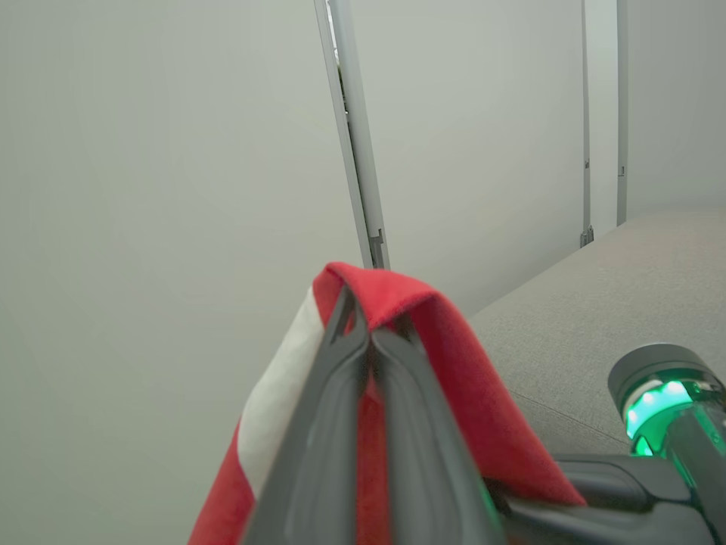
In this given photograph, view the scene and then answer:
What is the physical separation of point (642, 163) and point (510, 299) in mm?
969

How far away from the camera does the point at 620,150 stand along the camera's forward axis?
128.9cm

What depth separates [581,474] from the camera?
0.108 meters

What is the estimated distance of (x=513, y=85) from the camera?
1038 mm

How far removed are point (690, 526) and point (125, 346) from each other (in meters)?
0.652

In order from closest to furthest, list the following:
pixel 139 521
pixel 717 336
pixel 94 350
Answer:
pixel 717 336
pixel 94 350
pixel 139 521

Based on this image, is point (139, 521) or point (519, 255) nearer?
point (139, 521)

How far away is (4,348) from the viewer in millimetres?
480

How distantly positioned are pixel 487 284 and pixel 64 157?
1.031 m

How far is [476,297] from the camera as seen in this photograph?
1.109 metres

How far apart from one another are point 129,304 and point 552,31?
1379 mm

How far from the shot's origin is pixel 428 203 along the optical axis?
0.918 metres

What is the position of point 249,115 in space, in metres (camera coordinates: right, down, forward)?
(-0.192, -0.267, 0.623)

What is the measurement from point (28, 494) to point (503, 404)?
0.715 meters

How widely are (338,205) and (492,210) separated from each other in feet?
1.796

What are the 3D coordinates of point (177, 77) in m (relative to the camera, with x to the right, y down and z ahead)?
(-0.278, -0.293, 0.549)

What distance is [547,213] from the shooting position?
1285mm

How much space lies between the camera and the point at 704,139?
1.063 m

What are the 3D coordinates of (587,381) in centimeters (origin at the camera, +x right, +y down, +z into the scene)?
(29.0, 14.1, 46.4)

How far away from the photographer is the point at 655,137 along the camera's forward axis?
117.7 cm

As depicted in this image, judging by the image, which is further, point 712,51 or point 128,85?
point 712,51

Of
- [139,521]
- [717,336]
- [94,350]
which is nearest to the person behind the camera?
[717,336]
